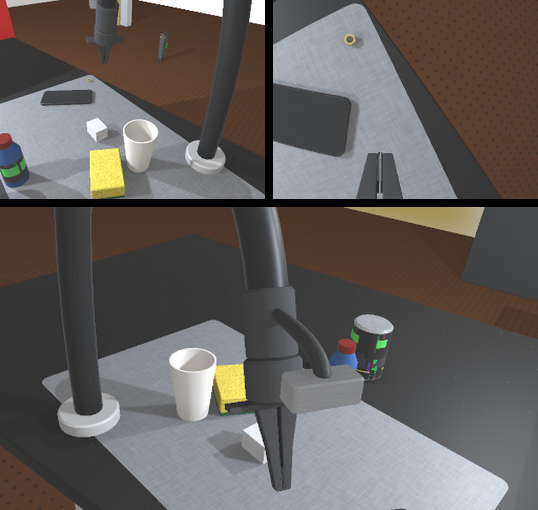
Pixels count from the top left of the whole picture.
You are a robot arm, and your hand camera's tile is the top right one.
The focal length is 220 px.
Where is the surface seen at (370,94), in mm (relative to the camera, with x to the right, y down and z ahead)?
(-43, -6, 262)

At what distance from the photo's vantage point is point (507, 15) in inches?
37.68

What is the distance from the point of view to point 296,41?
0.25m

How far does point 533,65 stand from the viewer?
3.226 feet

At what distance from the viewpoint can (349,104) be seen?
0.25 metres

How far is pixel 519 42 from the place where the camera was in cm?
97.0

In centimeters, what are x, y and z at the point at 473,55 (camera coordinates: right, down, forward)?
(31.0, -19.1, 94.8)

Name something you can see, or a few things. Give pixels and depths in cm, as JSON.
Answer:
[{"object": "phone", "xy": [295, 117], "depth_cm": 24.6}, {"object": "nut", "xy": [350, 36], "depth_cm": 24.9}]

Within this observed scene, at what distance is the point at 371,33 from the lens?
0.26 meters

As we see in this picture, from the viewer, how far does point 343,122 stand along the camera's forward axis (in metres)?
0.25

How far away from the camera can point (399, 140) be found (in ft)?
0.88
